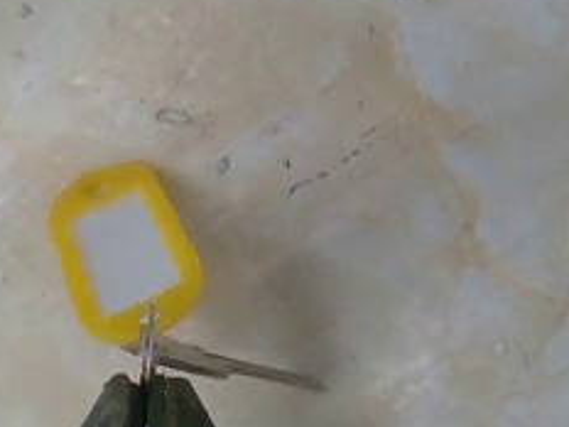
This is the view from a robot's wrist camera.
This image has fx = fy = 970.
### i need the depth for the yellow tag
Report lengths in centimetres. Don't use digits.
Seventeen centimetres

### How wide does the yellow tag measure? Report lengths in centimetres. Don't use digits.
Two centimetres

